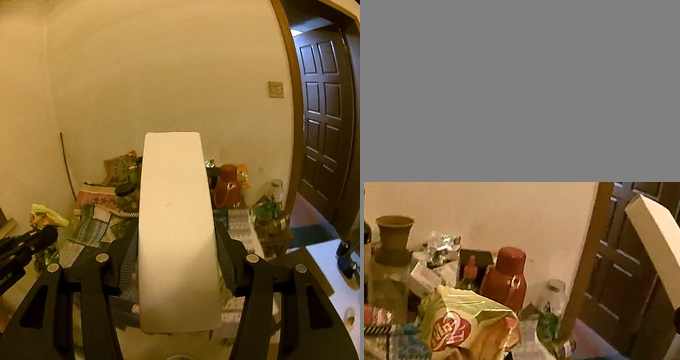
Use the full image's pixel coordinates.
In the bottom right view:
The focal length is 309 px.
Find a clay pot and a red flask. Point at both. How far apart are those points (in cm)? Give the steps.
Clay pot: at (393, 232), depth ≈ 60.9 cm
Red flask: at (506, 279), depth ≈ 66.7 cm
Difference in the image plane ≈ 25.4 cm
Depth difference = 66.7 - 60.9 = 5.8 cm
Distance = √(difference in the image plane² + depth difference²) = √(25.4² + 5.8²) = 26.1 cm
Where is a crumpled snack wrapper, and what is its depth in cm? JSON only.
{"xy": [470, 340], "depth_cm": 10.9}
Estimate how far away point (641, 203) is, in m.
0.18
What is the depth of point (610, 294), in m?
1.94
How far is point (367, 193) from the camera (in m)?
0.82
